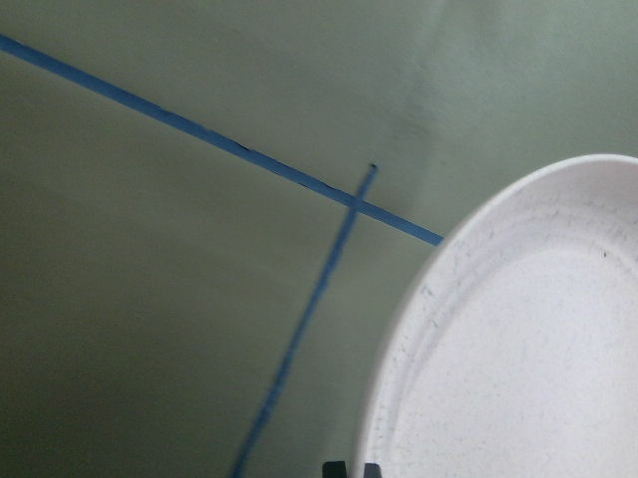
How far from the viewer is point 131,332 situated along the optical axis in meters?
0.348

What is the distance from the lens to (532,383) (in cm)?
19.8

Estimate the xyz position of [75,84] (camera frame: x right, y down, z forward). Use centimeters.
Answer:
(-17.2, -11.1, 32.7)

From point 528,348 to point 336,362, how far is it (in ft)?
0.700

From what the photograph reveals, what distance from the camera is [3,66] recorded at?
0.314 meters

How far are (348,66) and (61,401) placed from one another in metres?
0.339

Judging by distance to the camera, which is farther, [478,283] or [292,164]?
[292,164]

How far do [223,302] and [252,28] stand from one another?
0.702 feet

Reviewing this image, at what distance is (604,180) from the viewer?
195 mm

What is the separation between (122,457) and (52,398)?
2.71 inches

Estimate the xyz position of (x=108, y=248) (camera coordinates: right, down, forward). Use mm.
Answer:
(-155, 5, 340)

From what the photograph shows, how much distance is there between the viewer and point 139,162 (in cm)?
34.2

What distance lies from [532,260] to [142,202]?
0.880ft

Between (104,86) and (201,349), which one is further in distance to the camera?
(201,349)

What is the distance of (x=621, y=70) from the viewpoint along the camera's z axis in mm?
450

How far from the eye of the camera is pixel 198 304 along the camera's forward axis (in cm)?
36.0

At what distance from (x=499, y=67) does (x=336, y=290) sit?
249 mm

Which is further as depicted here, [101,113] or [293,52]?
[293,52]

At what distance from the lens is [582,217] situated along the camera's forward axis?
0.204m

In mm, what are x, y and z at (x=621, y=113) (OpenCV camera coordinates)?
(297, -127, 453)

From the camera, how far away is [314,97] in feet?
1.226
